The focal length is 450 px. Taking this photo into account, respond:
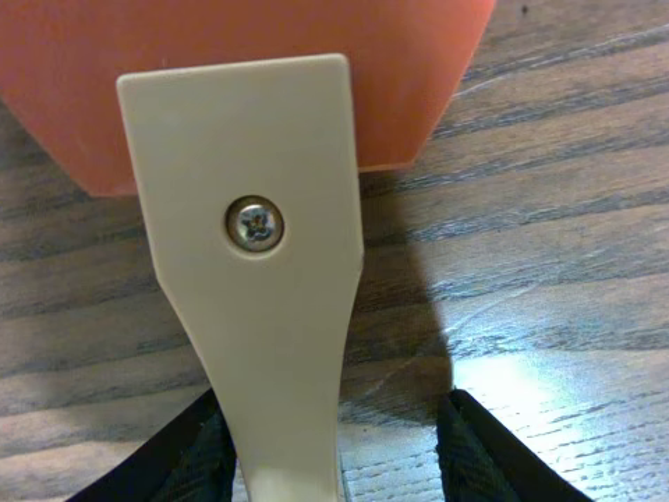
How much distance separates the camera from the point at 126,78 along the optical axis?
63 mm

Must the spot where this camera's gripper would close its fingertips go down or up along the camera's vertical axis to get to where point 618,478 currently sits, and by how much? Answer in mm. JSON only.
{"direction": "down", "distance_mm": 20}

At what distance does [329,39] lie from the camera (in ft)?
0.216

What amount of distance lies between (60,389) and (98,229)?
3.7 centimetres

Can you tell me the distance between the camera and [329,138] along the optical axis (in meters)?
0.064

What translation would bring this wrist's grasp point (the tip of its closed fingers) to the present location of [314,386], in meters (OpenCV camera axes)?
(-0.004, -0.010, -0.016)

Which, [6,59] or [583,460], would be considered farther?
[583,460]

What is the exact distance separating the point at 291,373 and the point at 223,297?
0.059ft

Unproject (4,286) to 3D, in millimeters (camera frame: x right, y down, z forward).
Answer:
(-66, 7, 91)

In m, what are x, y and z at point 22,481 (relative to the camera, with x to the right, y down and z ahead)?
(-0.071, 0.053, 0.103)

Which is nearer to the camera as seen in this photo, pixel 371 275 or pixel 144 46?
pixel 144 46

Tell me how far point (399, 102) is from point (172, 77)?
3.3 cm

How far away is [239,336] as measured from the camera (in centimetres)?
7.5

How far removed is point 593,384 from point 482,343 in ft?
0.089

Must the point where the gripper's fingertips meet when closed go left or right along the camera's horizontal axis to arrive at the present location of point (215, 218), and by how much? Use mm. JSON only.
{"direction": "left", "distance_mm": 18}

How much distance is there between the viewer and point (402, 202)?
0.088 meters

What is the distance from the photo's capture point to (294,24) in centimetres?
6.5

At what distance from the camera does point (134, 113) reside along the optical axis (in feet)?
0.210

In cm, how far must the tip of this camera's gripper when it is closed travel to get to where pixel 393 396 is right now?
1.3

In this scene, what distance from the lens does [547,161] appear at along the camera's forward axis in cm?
8.6

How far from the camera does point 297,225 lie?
0.223ft

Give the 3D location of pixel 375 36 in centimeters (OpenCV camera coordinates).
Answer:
(0.6, -3.2, 6.7)

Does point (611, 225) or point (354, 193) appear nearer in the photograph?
point (354, 193)

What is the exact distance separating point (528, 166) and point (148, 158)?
6.8 cm

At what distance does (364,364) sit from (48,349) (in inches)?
2.61
